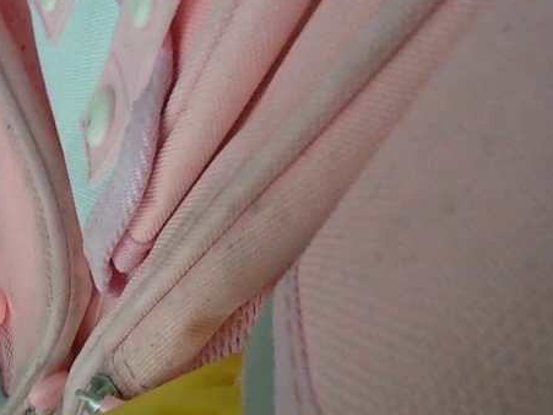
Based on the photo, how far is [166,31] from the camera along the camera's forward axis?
0.105 meters

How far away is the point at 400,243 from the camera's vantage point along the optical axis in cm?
5.2

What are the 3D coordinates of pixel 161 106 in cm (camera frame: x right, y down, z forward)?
(-2.6, -2.3, 10.9)

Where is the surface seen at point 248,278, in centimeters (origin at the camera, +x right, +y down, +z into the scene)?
(-0.6, 1.4, 9.6)

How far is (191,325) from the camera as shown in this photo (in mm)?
104

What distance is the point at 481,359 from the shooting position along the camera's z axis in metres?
0.044

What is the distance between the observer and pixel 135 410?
0.226 ft

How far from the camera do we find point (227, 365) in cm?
8.5

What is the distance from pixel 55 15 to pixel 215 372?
118 mm

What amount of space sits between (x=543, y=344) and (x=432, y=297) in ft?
0.033

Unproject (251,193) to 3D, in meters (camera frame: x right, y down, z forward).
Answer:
(-0.005, -0.003, 0.089)

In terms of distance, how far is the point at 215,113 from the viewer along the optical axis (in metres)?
0.098

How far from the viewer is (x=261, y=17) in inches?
3.42

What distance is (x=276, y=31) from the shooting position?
88mm

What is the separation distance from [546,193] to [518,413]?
1.9 cm

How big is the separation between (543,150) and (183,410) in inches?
2.30
